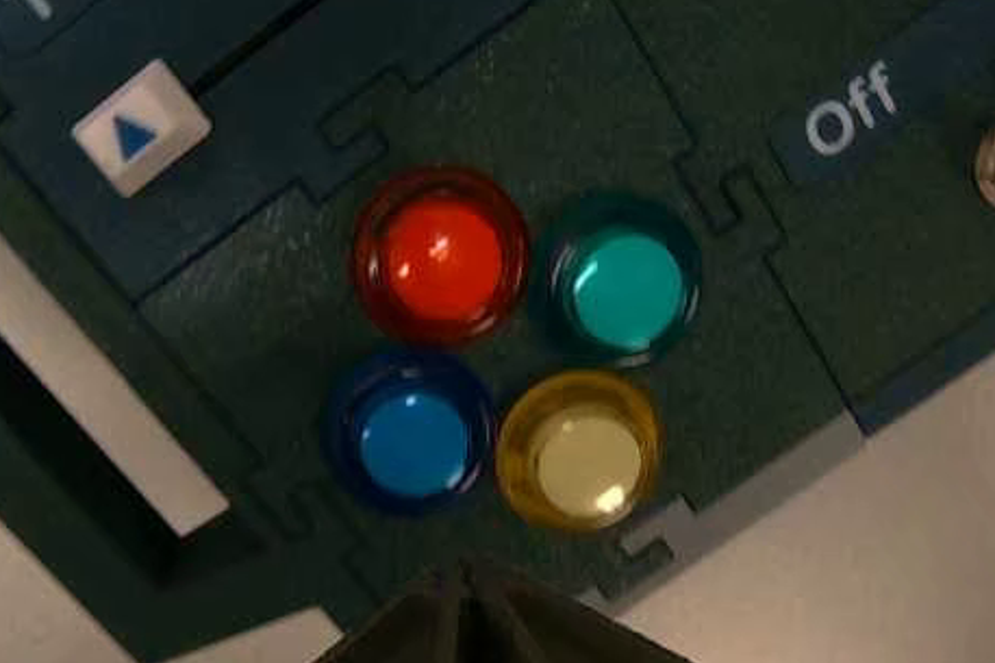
**Would a ruler show the red button as wider than 2 inches? Format: JSON**
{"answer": false}

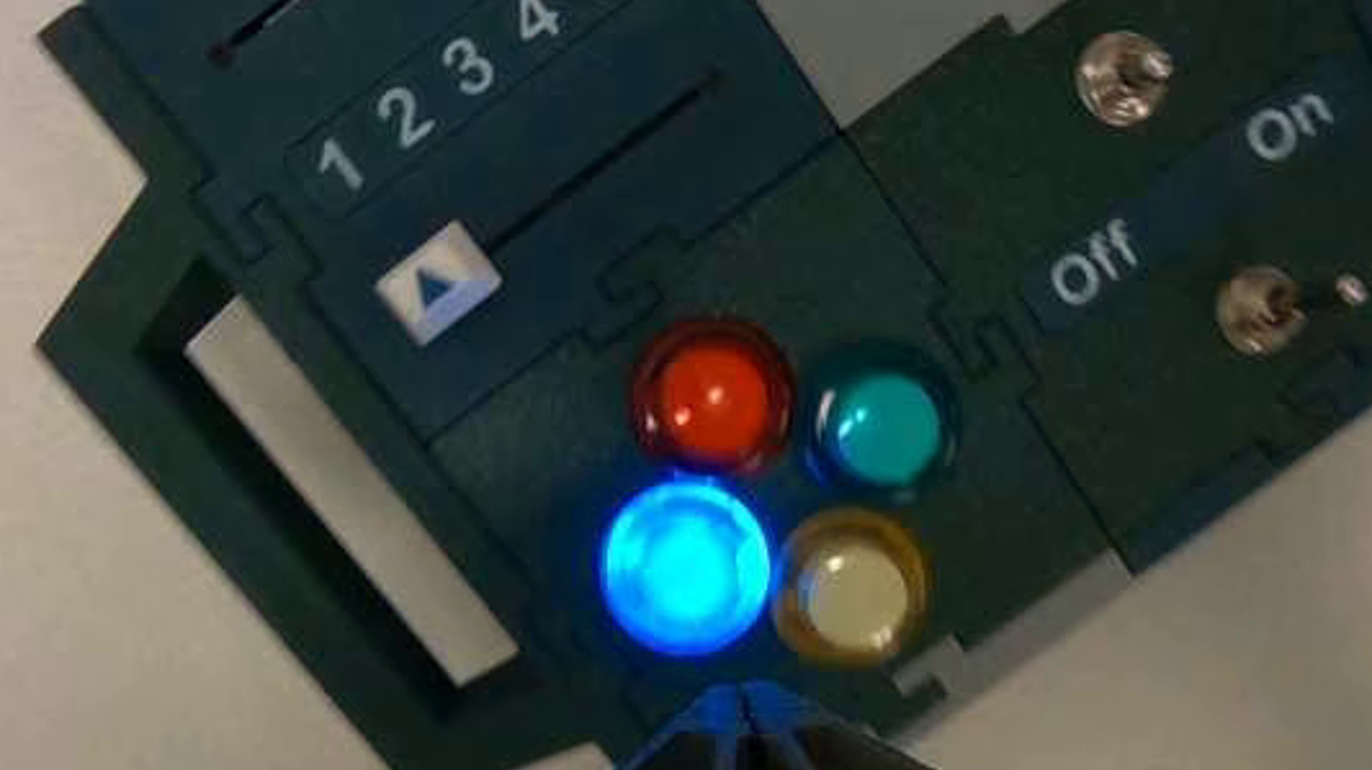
**Would a ruler show the blue button located at (686, 567) as wider than 0.8 inches? Format: JSON**
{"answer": true}

